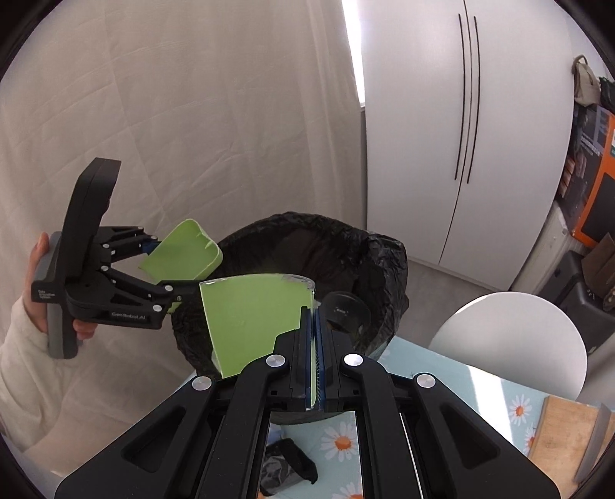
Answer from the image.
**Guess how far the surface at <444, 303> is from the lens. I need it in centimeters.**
Depth: 116.7cm.

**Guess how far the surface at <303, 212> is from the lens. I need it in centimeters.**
Depth: 83.8cm.

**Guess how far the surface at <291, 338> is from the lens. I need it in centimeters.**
Depth: 9.3cm.

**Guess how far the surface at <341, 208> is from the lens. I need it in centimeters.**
Depth: 106.1cm.

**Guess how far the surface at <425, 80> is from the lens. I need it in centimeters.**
Depth: 68.5cm.

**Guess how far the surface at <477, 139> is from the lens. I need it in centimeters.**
Depth: 70.9cm.

